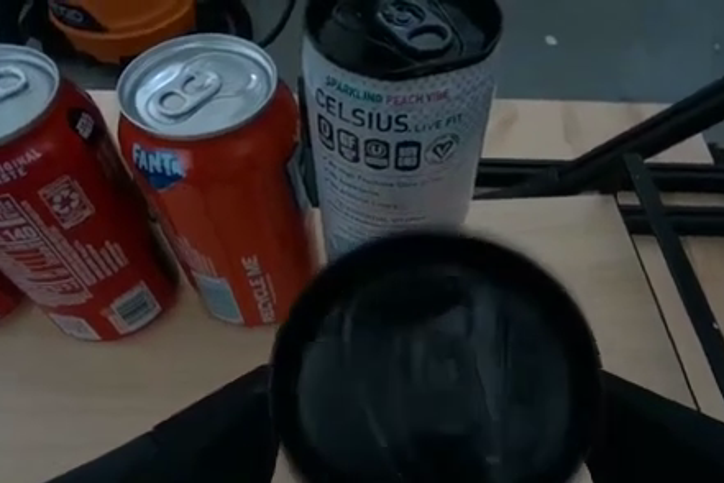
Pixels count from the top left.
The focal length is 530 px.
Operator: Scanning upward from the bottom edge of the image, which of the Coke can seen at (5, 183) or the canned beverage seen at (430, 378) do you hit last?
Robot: the Coke can
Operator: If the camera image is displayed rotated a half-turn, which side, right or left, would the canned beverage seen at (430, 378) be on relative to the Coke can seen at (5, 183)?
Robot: left
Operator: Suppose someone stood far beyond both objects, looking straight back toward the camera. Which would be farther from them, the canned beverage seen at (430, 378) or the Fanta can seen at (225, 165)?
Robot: the canned beverage
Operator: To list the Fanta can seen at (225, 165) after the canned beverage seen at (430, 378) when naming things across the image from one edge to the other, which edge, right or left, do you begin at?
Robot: right
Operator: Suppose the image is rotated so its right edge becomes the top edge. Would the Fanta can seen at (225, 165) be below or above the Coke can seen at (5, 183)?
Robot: above
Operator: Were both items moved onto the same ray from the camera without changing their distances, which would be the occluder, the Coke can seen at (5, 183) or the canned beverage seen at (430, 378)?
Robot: the canned beverage
